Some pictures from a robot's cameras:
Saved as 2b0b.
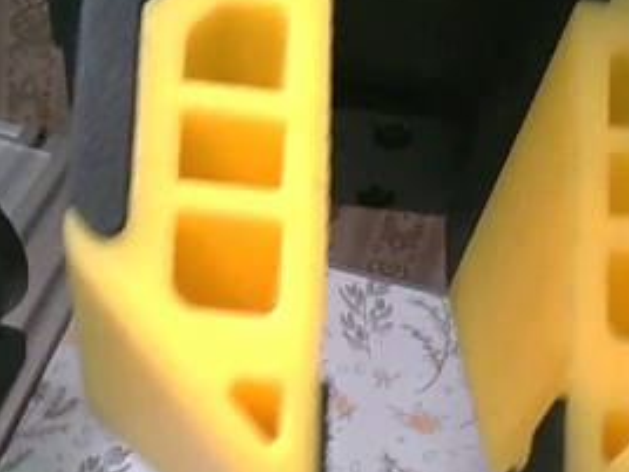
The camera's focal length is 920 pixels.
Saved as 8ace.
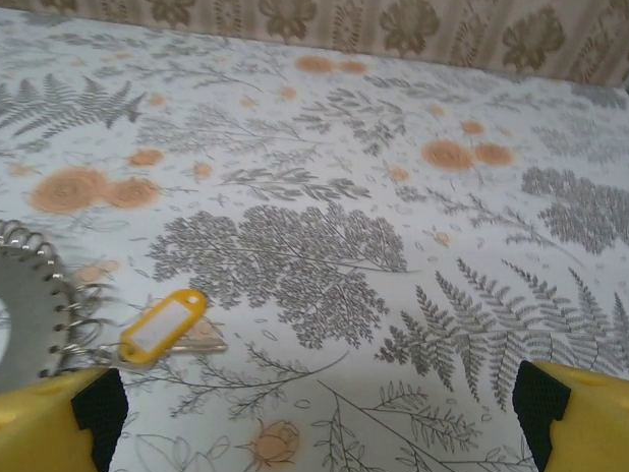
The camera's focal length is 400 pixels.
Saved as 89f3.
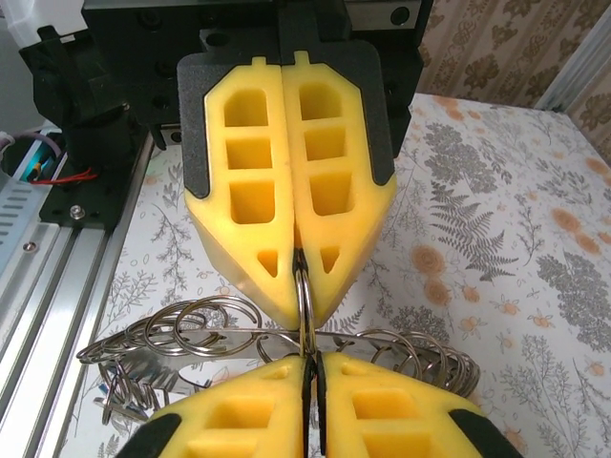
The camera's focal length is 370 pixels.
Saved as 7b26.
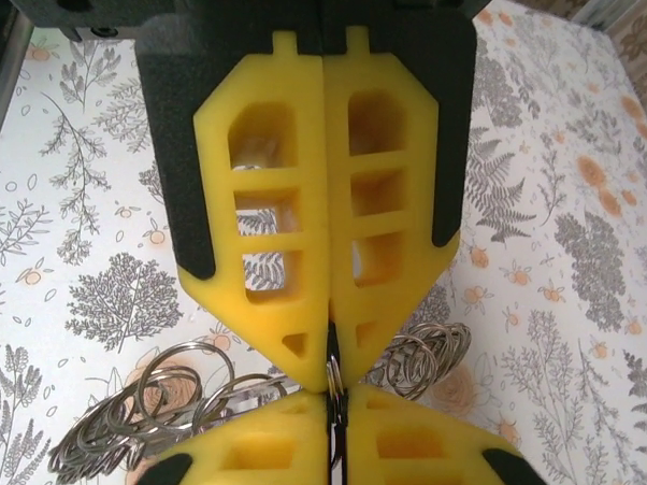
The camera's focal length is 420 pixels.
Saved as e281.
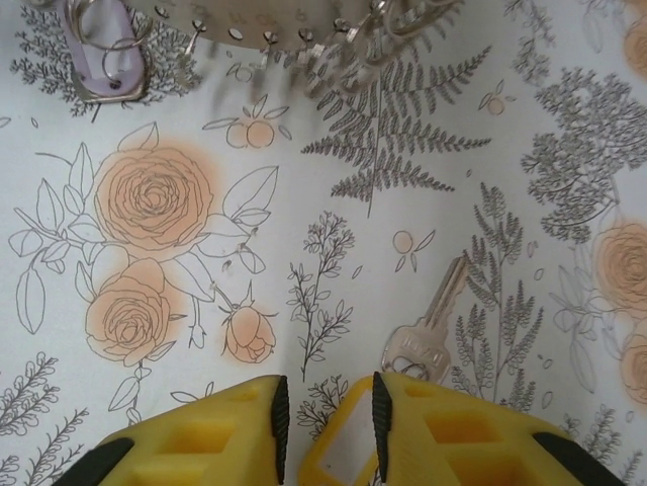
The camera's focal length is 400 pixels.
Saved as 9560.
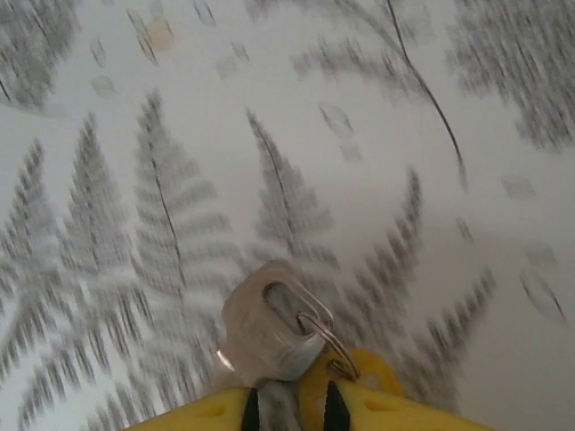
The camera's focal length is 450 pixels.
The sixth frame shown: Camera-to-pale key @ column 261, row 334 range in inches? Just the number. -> 3.9
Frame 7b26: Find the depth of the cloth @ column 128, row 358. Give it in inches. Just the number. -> 9.5
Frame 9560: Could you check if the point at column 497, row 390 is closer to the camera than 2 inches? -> No
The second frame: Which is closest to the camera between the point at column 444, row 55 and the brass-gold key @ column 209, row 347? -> brass-gold key @ column 209, row 347
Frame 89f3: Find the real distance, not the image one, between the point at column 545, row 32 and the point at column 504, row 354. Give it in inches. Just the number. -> 24.0
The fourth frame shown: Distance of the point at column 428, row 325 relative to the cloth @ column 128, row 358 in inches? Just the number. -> 7.9
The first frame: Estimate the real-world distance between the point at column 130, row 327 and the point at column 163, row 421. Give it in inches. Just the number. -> 0.4
